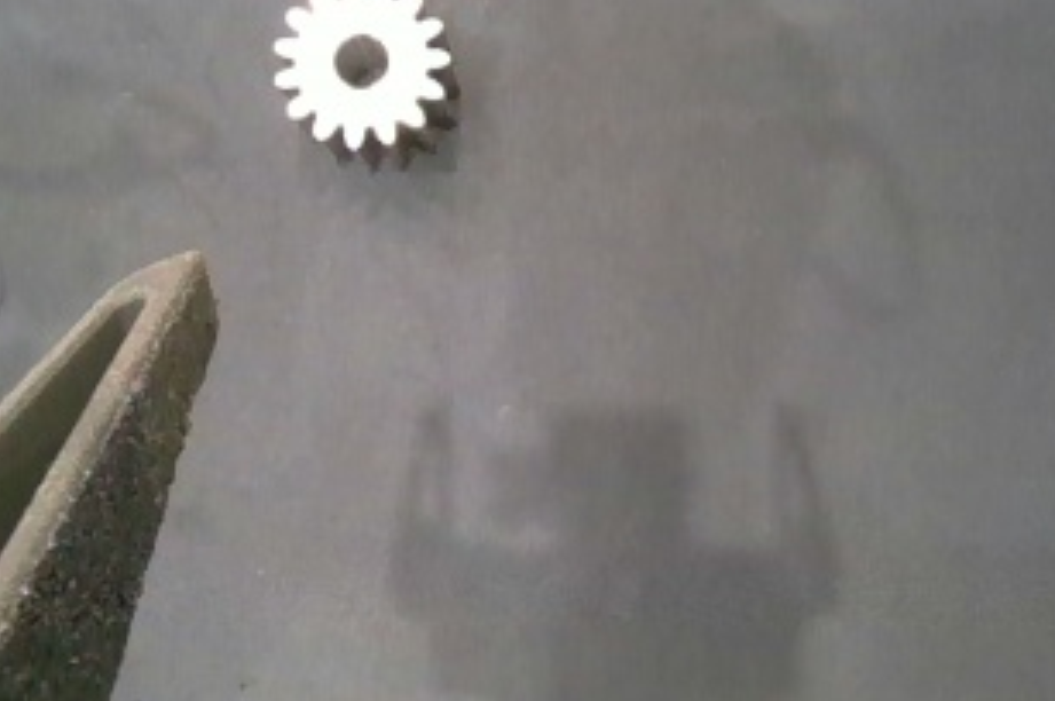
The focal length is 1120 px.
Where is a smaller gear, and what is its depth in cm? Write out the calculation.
Position in the image: (369, 77)
Edges: (284, 89), (449, 56)
Apparent size = √((449 − 284)² + (89 − 56)²) = 168 px
Actual size ≈ 4.8 cm
Depth = focal length × actual size / apparent size = 1120 × 4.8 / 168 = 32.0 cm
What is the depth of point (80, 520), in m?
0.089
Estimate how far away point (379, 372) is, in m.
0.343
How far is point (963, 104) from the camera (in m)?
0.345
